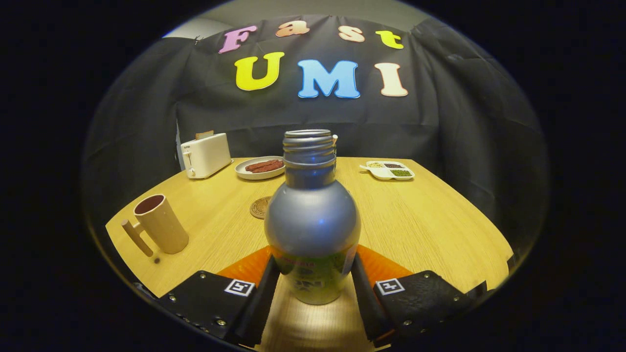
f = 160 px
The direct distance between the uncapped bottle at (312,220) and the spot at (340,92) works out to 32 inches.
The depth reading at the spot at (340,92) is 27 inches.
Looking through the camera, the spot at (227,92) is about 28 inches away.
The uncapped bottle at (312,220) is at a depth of 3 inches.
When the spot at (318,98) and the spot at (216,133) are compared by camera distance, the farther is the spot at (216,133).
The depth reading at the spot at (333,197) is 3 inches.
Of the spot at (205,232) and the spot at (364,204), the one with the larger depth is the spot at (364,204).
